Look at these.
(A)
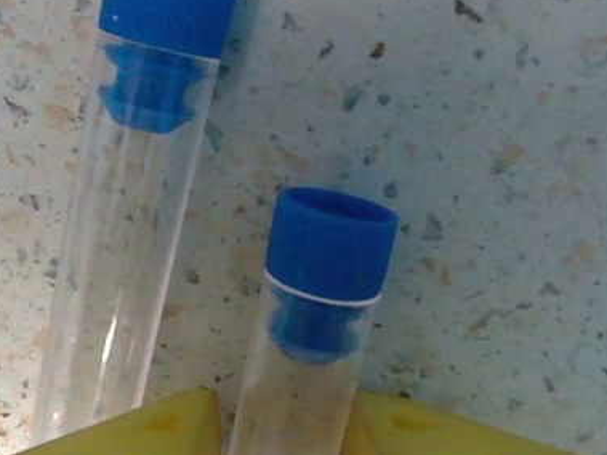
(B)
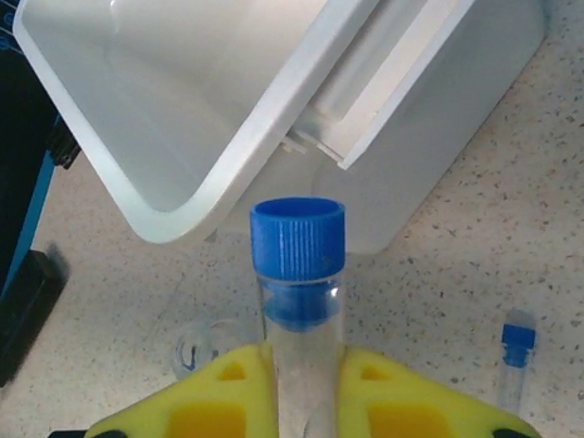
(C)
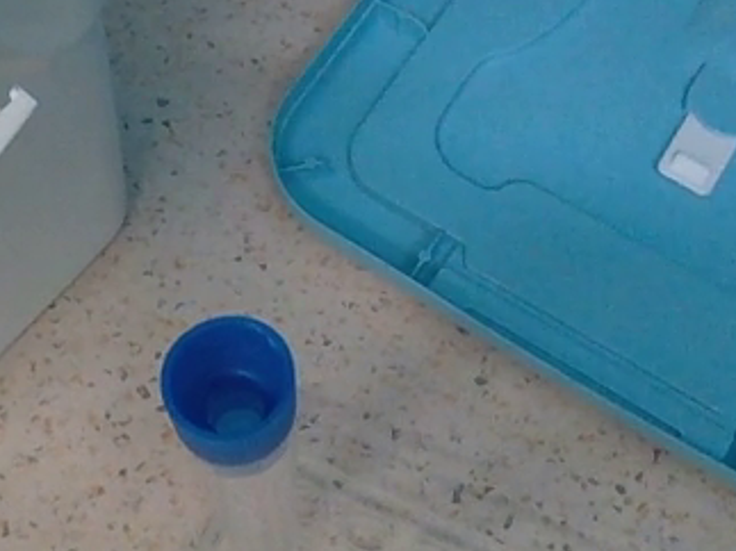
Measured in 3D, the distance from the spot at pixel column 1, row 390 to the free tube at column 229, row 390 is 189 millimetres.
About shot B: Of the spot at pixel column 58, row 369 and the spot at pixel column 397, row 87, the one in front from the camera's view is the spot at pixel column 397, row 87.
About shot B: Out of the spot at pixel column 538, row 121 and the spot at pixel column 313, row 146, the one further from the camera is the spot at pixel column 538, row 121.
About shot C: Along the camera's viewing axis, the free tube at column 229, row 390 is 99 millimetres out.
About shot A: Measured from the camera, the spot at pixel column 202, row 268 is 90 millimetres away.
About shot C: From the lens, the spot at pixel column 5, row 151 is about 125 millimetres away.
